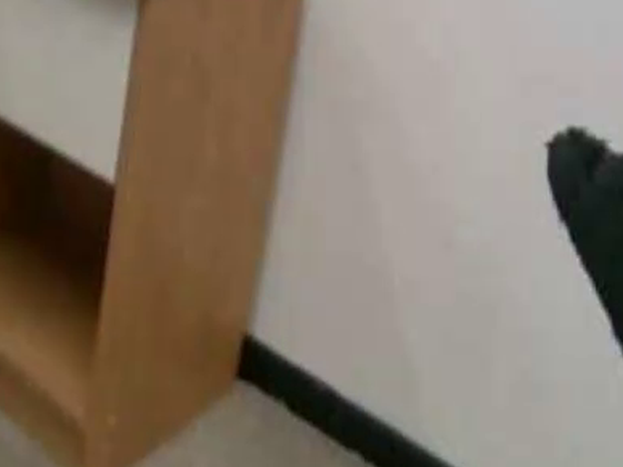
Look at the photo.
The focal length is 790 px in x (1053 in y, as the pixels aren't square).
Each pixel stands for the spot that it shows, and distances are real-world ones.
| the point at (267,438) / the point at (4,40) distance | 19.9 inches |
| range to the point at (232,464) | 38.4 inches |
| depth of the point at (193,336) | 38.4 inches |
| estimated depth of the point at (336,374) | 42.1 inches |
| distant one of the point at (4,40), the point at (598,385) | the point at (598,385) |
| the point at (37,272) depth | 41.0 inches |
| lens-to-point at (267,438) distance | 40.8 inches |
